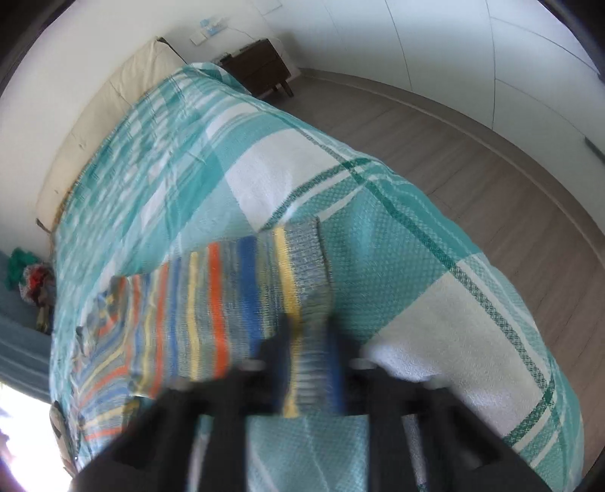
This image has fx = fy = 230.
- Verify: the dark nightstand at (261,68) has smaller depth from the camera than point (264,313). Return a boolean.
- false
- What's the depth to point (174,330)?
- The camera is 16.7 cm from point (174,330).
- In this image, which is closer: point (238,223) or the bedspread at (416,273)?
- The bedspread at (416,273) is closest.
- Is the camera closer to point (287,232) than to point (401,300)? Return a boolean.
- false
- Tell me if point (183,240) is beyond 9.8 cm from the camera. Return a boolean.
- true
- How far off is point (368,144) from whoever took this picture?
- Roughly 83.1 cm.
